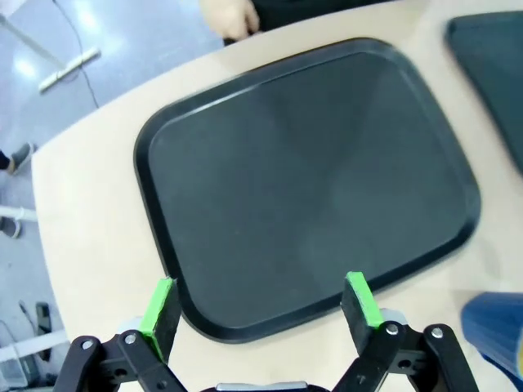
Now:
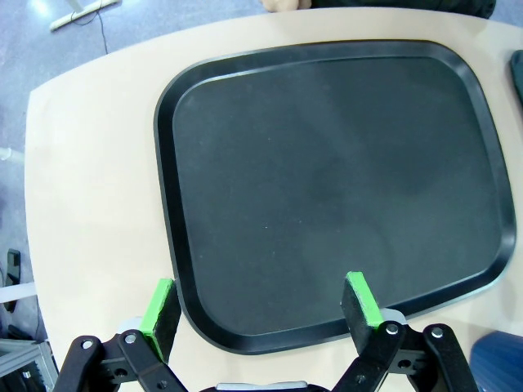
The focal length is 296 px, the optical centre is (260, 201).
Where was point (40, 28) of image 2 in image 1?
[29, 91]
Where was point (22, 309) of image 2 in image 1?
[57, 358]
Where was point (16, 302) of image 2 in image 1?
[51, 351]
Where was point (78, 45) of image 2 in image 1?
[68, 101]
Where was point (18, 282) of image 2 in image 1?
[49, 331]
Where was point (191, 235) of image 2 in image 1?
[179, 250]
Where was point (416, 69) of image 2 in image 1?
[350, 67]
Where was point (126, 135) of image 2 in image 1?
[115, 179]
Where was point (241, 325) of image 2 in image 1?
[232, 319]
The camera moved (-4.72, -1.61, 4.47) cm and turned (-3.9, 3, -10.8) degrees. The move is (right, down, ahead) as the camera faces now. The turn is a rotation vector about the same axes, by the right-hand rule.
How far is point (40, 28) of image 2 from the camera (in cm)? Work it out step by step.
In image 1: (29, 91)
Lens distortion: too large to triangulate
Depth ≈ 130.0 cm
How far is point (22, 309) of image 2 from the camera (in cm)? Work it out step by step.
In image 1: (57, 358)
Lens distortion: too large to triangulate
Depth ≈ 107.7 cm
